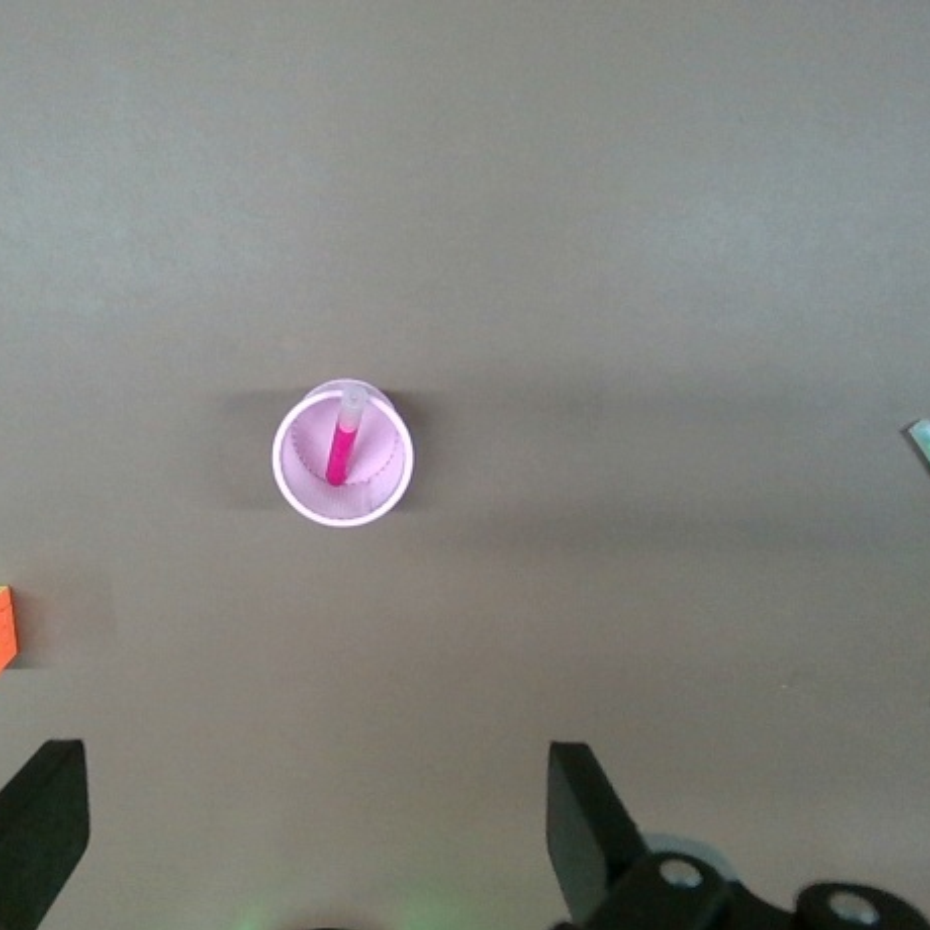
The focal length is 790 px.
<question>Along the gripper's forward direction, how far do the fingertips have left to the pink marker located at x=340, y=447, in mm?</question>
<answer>387 millimeters</answer>
